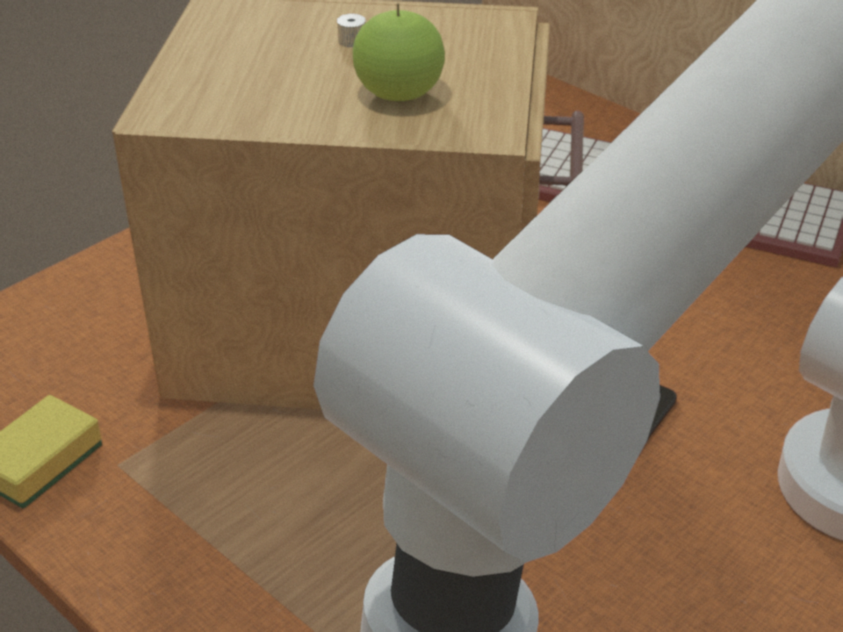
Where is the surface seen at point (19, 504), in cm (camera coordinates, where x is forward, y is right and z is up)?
(101.4, -32.5, -15.2)

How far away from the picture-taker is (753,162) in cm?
54.7

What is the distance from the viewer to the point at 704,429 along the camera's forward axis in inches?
42.78

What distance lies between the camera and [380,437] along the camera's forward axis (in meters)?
0.515

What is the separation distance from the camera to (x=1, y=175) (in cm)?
272.1

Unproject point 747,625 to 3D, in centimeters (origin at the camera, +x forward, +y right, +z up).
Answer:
(92.3, 24.0, -22.8)

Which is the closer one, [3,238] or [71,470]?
[71,470]

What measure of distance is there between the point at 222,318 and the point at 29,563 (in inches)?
9.77

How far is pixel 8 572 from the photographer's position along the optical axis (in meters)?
1.853

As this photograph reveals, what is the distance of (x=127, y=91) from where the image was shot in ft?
9.892

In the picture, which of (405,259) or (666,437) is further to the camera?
(666,437)

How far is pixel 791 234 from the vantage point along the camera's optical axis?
4.227 feet

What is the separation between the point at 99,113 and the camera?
293.2cm

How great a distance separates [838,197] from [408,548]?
0.946 m

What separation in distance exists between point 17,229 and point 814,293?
179.9cm

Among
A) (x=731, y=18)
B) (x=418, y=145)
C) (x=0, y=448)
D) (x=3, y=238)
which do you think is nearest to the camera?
(x=418, y=145)

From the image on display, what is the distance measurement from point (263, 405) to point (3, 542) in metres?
0.247
